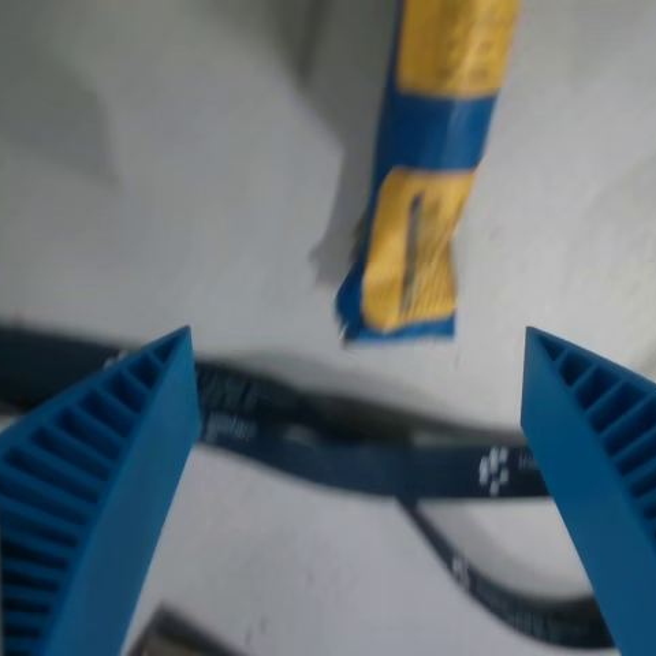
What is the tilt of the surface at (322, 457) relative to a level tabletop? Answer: About 8 degrees
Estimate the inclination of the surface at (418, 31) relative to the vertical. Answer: About 45 degrees
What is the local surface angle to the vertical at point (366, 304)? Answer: About 65 degrees
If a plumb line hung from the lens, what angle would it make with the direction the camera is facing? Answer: About 21 degrees
